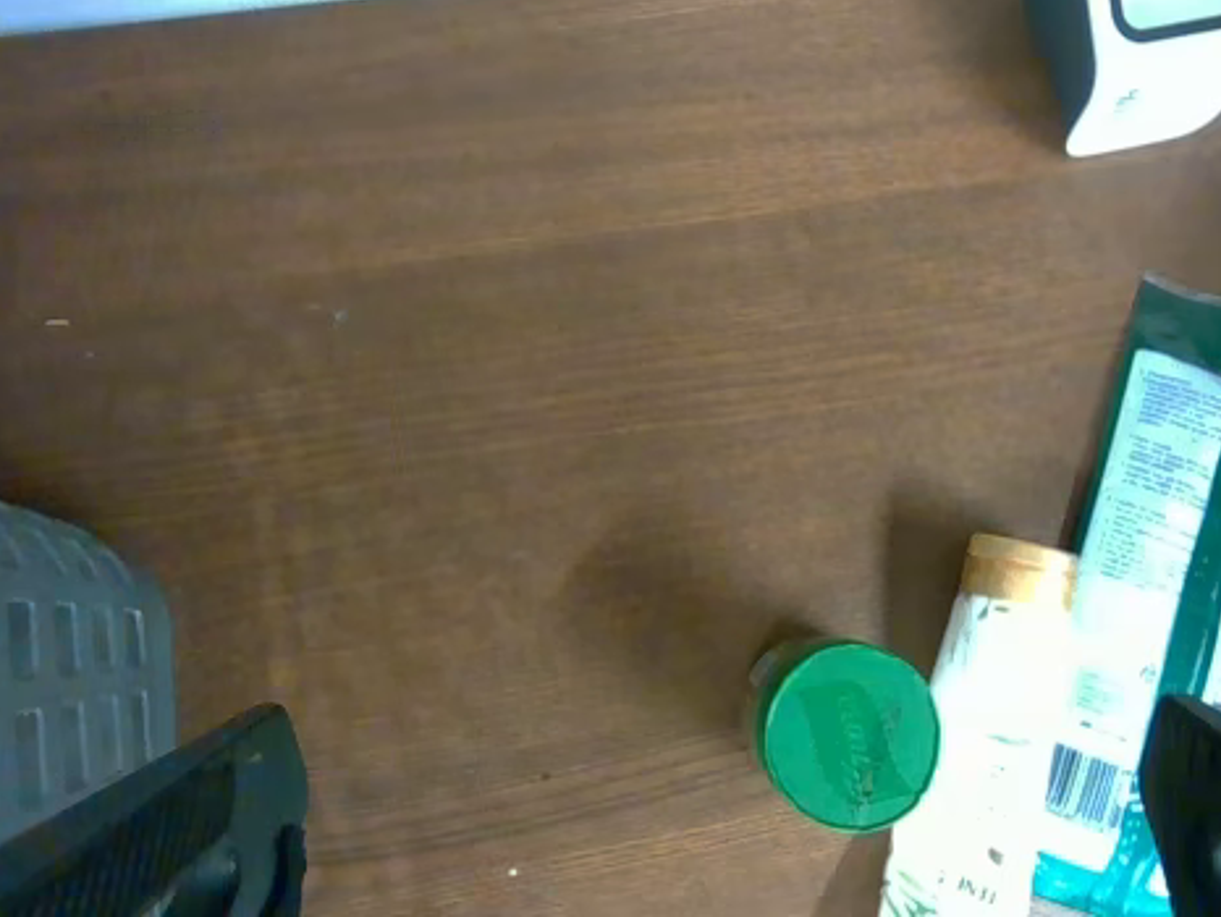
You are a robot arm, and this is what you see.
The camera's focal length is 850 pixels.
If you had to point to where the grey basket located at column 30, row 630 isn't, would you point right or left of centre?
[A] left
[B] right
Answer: B
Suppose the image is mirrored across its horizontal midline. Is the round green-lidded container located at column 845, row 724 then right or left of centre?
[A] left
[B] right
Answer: B
